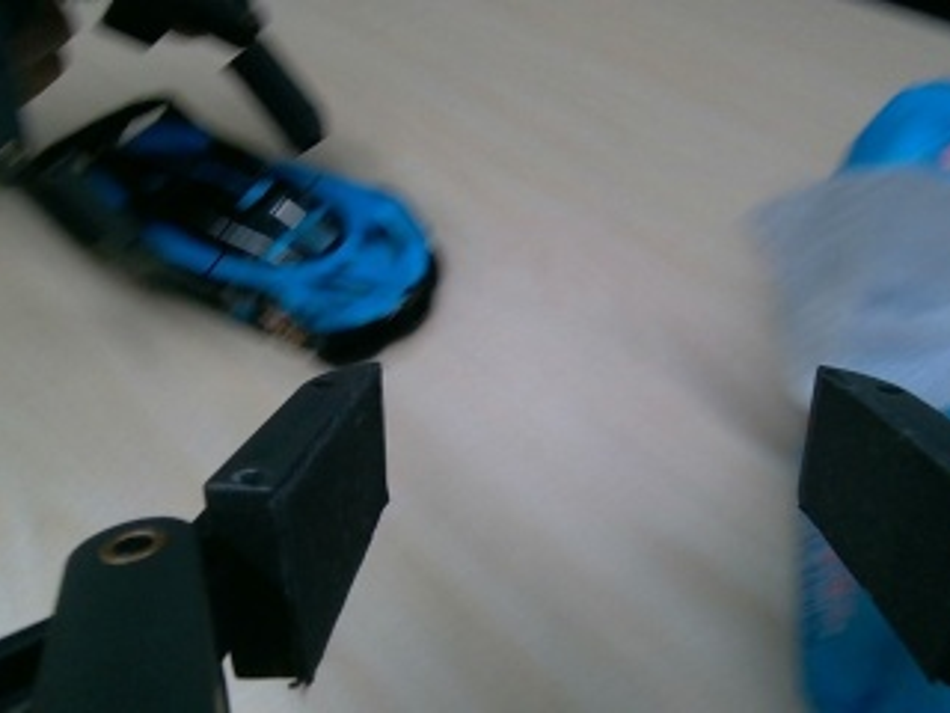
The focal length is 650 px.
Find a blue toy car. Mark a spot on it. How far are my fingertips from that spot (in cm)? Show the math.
Where the fingertips would meet: at (581, 394), depth ~ 11.2 cm
Blue toy car: at (298, 245), depth ~ 22.8 cm
Forward = object depth - fingertip depth = 22.8 - 11.2 = 11.6 cm
Right of the fingertips ~ -9.1 cm
Down from the fingertips ~ -4.6 cm
Straight-line distance = sqrt(forward**2 + right**2 + down**2) = sqrt(11.6**2 + (-9.1)**2 + (-4.6)**2) = 15.4 cm
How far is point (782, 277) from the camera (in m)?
0.252
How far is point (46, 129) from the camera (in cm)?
30.9
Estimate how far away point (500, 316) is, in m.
0.240
